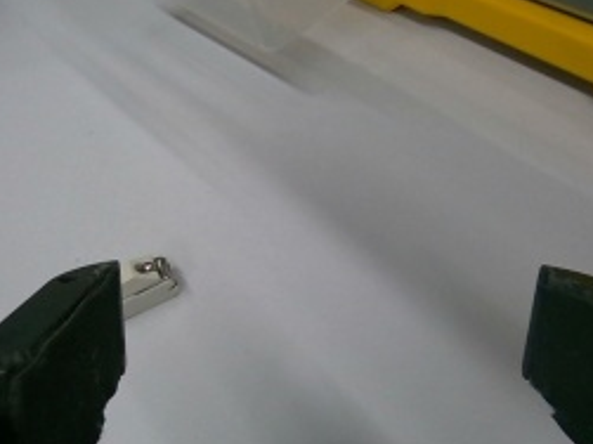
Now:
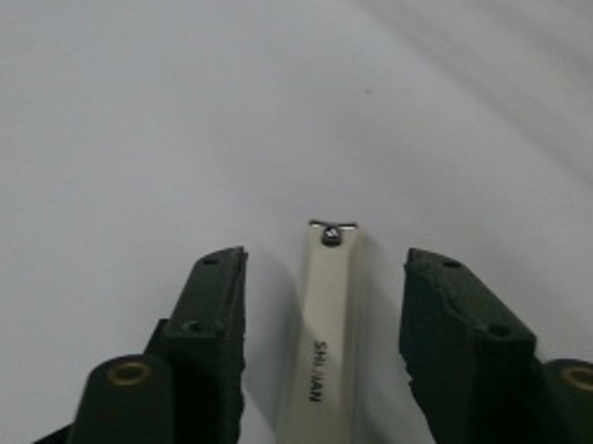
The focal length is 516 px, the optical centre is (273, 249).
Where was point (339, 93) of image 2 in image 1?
[75, 135]
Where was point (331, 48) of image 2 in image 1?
[78, 112]
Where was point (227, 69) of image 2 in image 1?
[18, 128]
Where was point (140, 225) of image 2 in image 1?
out of view
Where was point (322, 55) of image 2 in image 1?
[71, 116]
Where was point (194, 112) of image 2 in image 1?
out of view
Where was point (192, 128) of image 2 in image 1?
out of view
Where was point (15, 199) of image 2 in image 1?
out of view
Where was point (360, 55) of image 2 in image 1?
[92, 115]
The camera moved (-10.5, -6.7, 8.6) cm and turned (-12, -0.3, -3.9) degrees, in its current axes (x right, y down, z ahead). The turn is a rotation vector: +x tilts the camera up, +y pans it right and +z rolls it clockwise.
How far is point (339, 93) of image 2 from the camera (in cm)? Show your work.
Same point in image 1: (75, 135)
Lens distortion: small
Without the rotation = (75, 135) rotated by (12, 0.3, 3.9) degrees = (76, 0)
Disparity in x = 76 - 339 = -263 px
Pixels from centre = 76 - 273 = -197 px
Depth = (focal length × move right - pixels from centre × move ahead) / disparity = (516 × (-10.5) - (-197) × 8.6) / (-263) = (-5418 - (-1694.2)) / (-263) = -3723.8 / (-263) = 14.2 cm
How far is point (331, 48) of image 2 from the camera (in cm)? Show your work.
Same point in image 1: (78, 112)
Lens distortion: small
Without the rotation = (78, 112) rotated by (12, 0.3, 3.9) degrees = (79, -27)
Disparity in x = 79 - 331 = -252 px
Pixels from centre = 79 - 273 = -194 px
Depth = (focal length × move right - pixels from centre × move ahead) / disparity = (516 × (-10.5) - (-194) × 8.6) / (-252) = (-5418 - (-1668.4)) / (-252) = -3749.6 / (-252) = 14.9 cm
